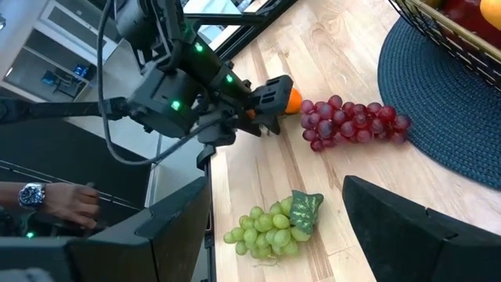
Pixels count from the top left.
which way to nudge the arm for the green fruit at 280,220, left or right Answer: right
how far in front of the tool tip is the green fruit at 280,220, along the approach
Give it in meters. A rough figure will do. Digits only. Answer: 0.15
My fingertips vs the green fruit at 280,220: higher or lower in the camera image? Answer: higher
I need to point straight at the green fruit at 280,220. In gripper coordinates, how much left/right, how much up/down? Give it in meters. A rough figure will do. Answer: right 0.02, down 0.14
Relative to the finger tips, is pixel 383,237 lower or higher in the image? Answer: lower
